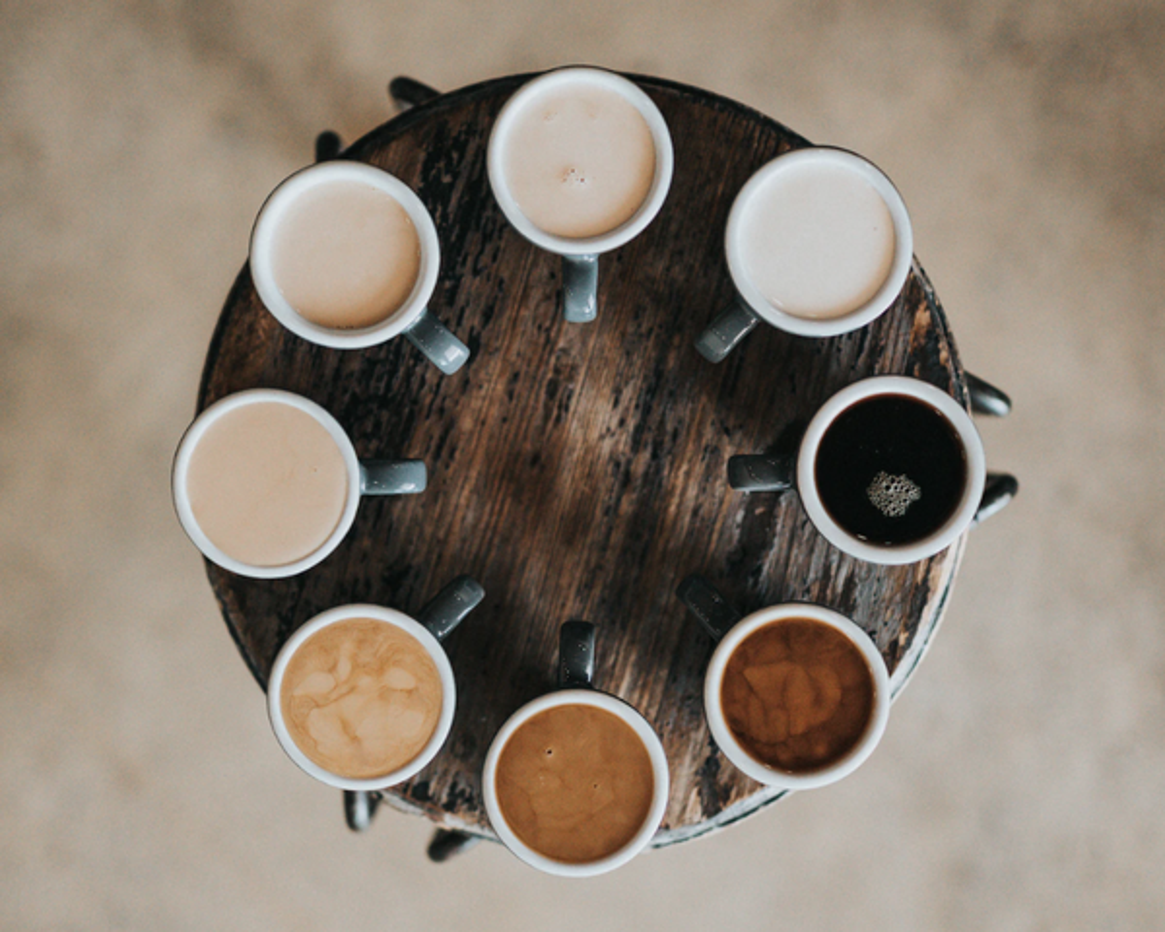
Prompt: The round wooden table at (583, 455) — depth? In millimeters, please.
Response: Maybe 499 mm.

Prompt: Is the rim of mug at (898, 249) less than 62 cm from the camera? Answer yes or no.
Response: yes

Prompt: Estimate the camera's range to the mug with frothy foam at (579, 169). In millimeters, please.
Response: Roughly 464 mm.

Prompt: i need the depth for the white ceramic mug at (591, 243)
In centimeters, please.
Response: It's roughly 44.7 cm from the lens.

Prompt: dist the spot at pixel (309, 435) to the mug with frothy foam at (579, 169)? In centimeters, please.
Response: Straight line: 17.2 cm.

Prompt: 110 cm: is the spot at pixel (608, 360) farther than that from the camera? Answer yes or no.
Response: no

